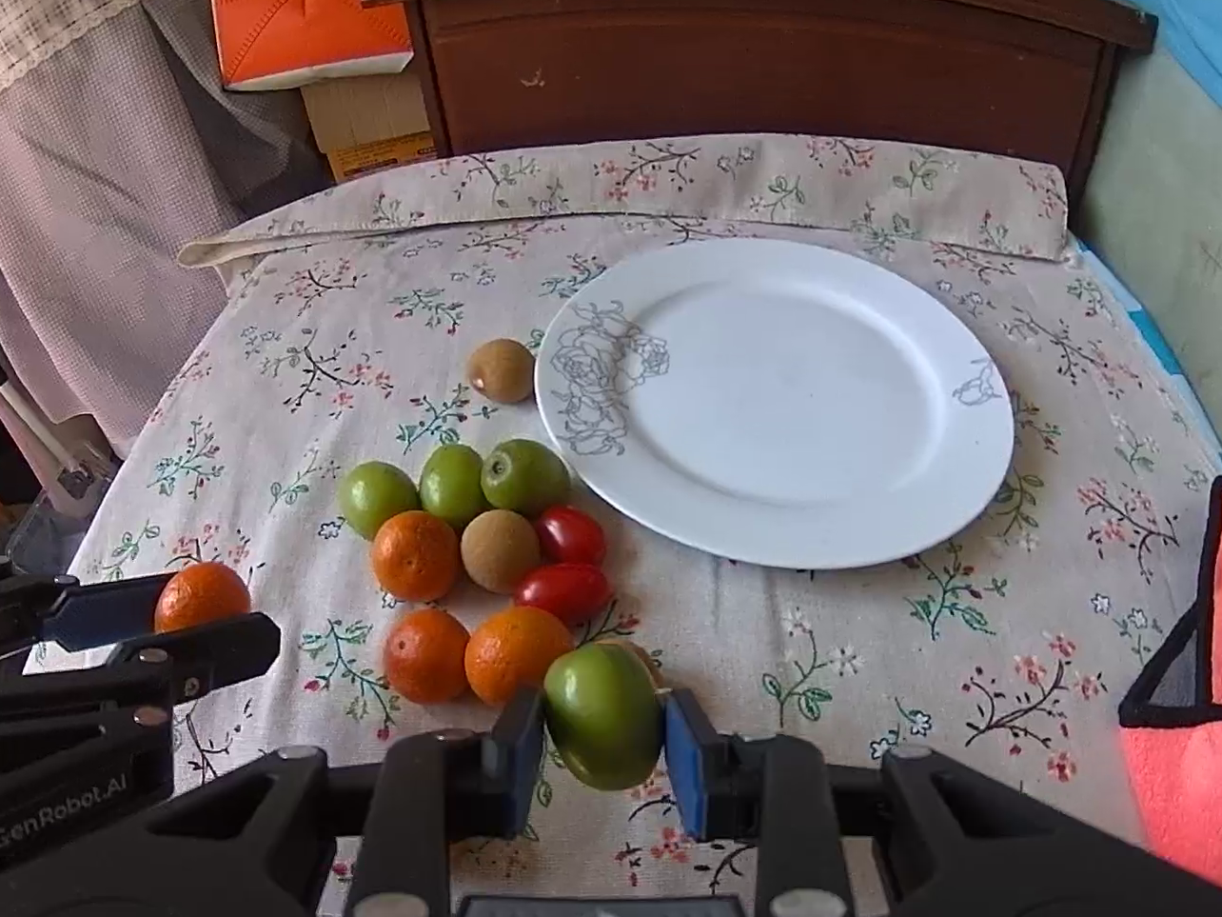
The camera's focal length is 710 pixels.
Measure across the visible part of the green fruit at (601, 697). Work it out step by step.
Real span ≈ 3.1 cm
Edge pixels: (594, 643), (614, 790)
Apparent span = √((614 - 594)² + (790 - 643)²) = 148 px
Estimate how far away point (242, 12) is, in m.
0.388
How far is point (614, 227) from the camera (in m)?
0.392
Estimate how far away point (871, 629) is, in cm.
22.8
